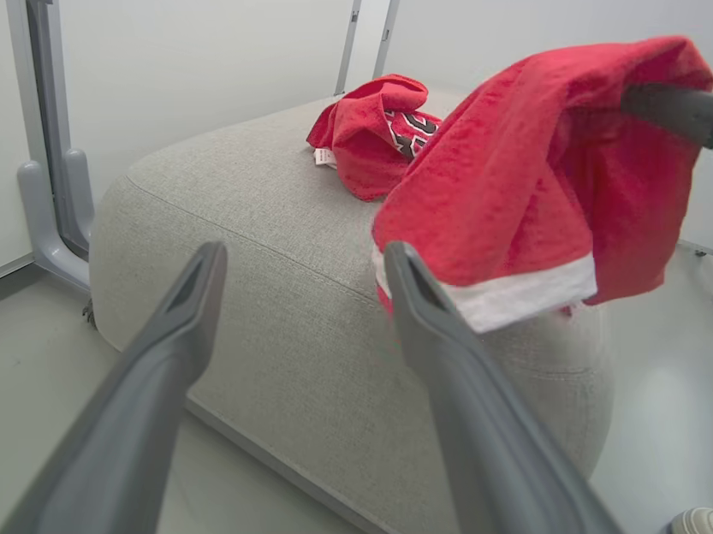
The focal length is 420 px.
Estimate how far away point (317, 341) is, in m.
0.35
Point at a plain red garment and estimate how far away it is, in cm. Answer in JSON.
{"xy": [371, 127], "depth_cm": 37.1}
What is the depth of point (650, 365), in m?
0.84
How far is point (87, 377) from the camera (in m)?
0.60
